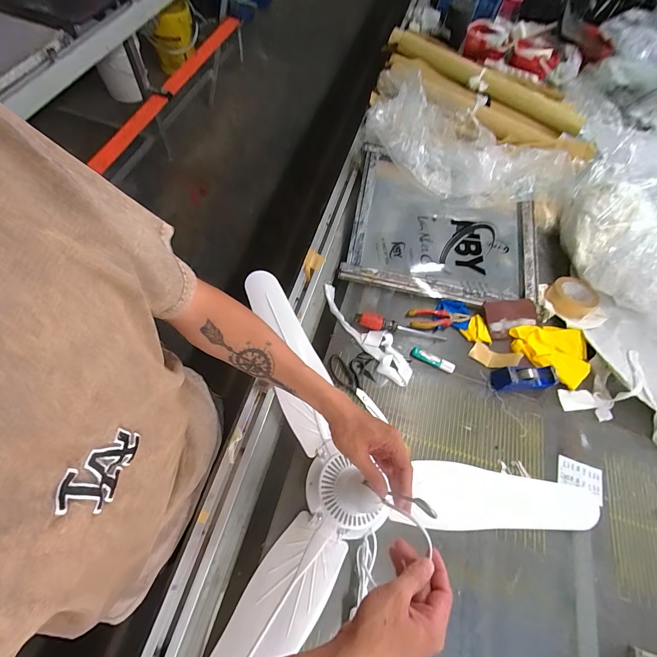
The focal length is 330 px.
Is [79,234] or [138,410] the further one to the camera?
[138,410]

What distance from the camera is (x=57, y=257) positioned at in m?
0.20

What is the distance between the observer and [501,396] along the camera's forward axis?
2.495ft

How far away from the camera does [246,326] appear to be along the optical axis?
17.33 inches

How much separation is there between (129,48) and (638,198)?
184.1 centimetres

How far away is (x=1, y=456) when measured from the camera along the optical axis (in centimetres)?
17.1

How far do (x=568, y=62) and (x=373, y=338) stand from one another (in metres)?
1.41

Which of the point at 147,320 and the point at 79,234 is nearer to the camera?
the point at 79,234

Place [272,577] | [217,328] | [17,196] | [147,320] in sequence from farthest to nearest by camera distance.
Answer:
[272,577]
[217,328]
[147,320]
[17,196]

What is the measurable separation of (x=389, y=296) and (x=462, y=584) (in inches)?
23.95

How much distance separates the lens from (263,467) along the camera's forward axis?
2.114ft

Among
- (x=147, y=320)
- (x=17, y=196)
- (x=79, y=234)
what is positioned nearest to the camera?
(x=17, y=196)

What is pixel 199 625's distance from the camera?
0.53 m

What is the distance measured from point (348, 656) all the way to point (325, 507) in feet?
0.94

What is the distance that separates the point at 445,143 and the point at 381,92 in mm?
275

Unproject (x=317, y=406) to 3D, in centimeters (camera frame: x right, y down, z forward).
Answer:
(-1.5, 10.6, 44.8)

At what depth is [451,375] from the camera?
772 mm

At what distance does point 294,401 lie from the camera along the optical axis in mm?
675

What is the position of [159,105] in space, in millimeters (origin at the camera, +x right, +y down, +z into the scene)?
(-802, -1057, 1551)

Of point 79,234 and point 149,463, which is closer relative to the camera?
point 79,234

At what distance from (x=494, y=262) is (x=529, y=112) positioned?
0.58 meters

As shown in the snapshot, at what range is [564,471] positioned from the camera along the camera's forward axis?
0.71m

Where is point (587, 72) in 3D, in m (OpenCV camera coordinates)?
(1.036, -1.023, 1.309)
